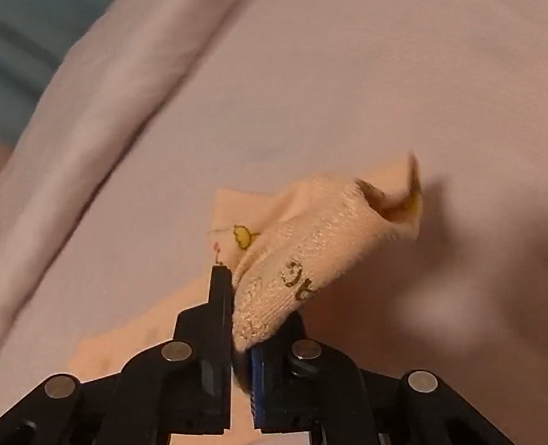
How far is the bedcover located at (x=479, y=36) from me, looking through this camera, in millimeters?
147mm from the camera.
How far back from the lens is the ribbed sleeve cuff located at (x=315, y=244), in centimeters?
Depth: 9.1cm.
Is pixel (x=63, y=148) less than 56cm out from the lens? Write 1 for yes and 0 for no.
1
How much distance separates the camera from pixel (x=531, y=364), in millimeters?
I'd say 95mm.
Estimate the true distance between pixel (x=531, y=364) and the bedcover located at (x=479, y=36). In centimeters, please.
About 14.3cm.
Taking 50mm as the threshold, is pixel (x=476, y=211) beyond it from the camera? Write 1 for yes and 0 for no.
1
